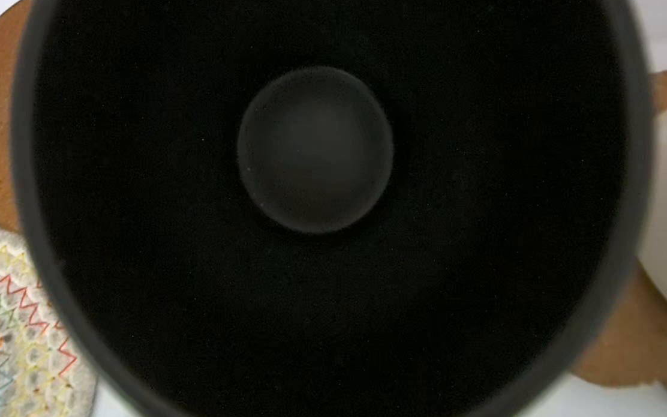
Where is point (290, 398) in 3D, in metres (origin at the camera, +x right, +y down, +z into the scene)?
(-0.007, 0.026, 0.066)

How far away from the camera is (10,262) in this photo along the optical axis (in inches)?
5.83

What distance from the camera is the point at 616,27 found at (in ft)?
0.17

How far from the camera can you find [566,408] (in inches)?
6.31

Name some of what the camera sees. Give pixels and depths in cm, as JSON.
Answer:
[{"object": "tan coaster", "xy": [620, 355], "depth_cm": 15.8}]

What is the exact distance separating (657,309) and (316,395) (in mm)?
143

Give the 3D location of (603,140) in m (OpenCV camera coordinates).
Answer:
(0.036, -0.009, 0.059)

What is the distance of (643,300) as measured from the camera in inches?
6.26

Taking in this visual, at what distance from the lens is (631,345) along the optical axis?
0.16 meters

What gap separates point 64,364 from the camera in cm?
14.5

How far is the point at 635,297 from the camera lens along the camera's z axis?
15.9 cm

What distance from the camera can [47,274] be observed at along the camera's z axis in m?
0.05
